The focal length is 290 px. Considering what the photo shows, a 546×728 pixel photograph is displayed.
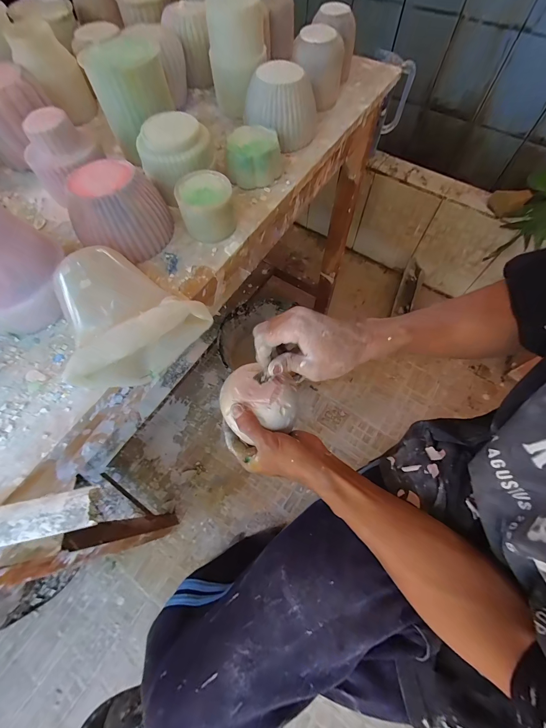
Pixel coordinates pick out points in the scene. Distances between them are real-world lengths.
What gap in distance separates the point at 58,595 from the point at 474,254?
1696 mm

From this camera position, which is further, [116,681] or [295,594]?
[116,681]

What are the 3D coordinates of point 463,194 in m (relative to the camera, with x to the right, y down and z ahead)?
(0.639, -0.571, 0.989)

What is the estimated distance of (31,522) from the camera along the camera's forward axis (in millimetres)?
227

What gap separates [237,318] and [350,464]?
1.942 feet

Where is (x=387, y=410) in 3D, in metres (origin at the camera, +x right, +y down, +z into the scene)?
(0.400, 0.162, 1.031)

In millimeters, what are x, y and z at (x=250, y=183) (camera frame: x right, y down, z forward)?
(-31, -245, 398)

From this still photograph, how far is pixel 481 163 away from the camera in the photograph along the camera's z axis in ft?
4.231

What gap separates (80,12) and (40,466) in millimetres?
765

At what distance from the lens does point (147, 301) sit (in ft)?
1.006

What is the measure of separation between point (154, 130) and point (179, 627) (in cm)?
58.1

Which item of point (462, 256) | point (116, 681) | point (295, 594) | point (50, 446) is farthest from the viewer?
point (462, 256)

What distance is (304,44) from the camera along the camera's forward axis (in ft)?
1.374

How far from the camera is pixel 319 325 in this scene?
1.001 ft

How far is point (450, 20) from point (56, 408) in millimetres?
1615

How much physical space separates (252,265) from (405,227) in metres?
0.926

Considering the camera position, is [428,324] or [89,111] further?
[89,111]

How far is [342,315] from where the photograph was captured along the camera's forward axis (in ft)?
3.956

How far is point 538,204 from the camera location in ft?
2.685

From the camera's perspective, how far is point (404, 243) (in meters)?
1.180

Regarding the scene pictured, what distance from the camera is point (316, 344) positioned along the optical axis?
11.81 inches

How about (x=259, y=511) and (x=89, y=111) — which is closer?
(x=89, y=111)

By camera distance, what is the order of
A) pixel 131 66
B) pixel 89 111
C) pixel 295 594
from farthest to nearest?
pixel 89 111
pixel 131 66
pixel 295 594
